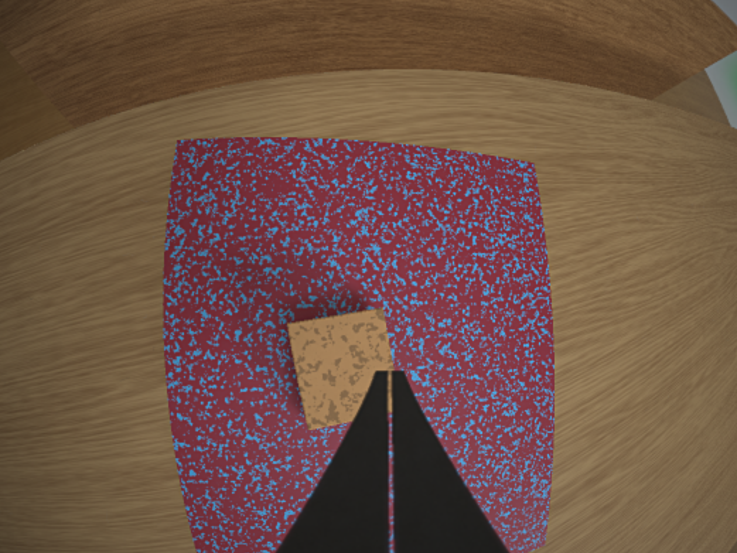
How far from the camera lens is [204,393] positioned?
0.211 metres

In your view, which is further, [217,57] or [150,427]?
[217,57]

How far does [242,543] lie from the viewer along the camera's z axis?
198mm

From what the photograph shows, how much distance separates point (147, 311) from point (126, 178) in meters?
0.097

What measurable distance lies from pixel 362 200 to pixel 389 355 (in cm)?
10.9

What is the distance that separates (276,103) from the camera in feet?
0.814

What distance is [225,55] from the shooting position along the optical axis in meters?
0.531

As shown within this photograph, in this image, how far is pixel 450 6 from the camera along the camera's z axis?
0.517 metres

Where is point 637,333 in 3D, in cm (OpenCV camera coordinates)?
(27.1, 5.6, 29.7)

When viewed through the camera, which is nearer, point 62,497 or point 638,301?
point 62,497

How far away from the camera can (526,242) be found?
0.908ft

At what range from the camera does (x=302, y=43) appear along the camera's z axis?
0.557 m

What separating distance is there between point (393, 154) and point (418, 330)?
129 mm

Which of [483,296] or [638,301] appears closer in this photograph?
[483,296]

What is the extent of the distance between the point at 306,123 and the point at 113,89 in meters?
0.535

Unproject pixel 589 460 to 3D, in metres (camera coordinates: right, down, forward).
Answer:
(0.203, 0.170, 0.266)

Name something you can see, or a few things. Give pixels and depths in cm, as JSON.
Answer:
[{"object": "box", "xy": [338, 364], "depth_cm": 20.3}]

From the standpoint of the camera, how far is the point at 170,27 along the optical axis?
41.8 cm
